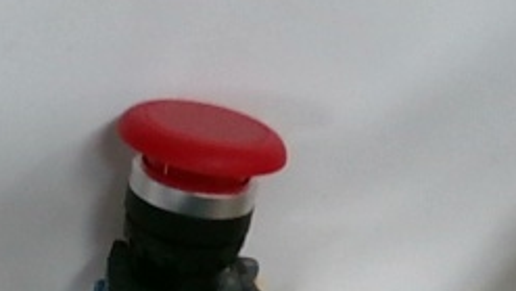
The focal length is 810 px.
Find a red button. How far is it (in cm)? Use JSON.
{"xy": [197, 145], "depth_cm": 18.2}
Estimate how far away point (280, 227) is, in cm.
21.1
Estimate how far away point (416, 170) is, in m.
0.209
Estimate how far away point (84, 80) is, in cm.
19.8
